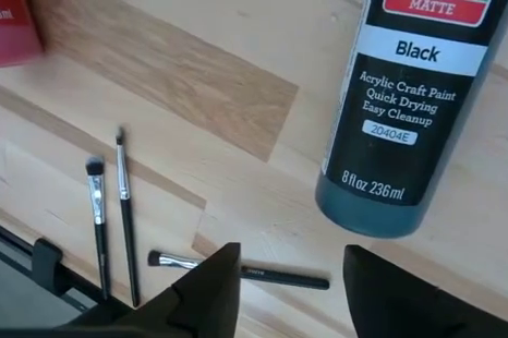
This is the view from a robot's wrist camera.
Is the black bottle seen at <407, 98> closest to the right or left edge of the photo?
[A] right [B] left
[A]

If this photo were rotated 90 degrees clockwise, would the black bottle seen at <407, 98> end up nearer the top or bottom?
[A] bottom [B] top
[A]

